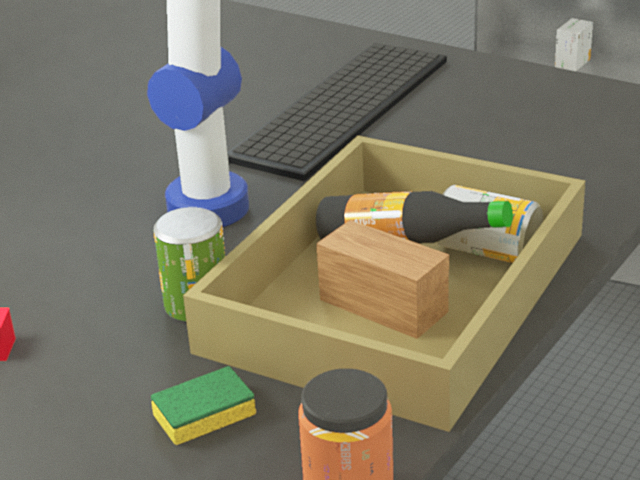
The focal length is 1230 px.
> Camera-to-bottle near 412,214 range (metres)? Reply in plain English.
Along the camera's viewing axis, the bottle near 412,214 is 1.37 metres out.
> Determine the additional camera distance of the keyboard near 335,111 over the can near 186,253. (Unit: metres) Reply in plain English.
The additional distance from the camera to the keyboard near 335,111, beyond the can near 186,253, is 0.46 metres.
> Depth reading at the block near 383,278 (metres)? Reply in plain English.
In this image, the depth of the block near 383,278 is roughly 1.30 metres.
> If I'm looking through this camera, how far away is the spot at 103,266 (metres)? Reply in plain English.
The image puts the spot at 103,266 at a depth of 1.47 metres.
> Under 3 metres from the camera, the spot at 274,288?
yes
> How far back from the lens is the spot at 575,156 (metres)? Reply in plain English.
From where the picture was taken, the spot at 575,156 is about 1.65 metres away.
> hey which is further back, the spot at 457,389 or the spot at 158,37
Reply in plain English.
Comparing the spot at 158,37 and the spot at 457,389, the more distant object is the spot at 158,37.
> whether the spot at 555,377 is farther from the viewer than the spot at 457,401
yes
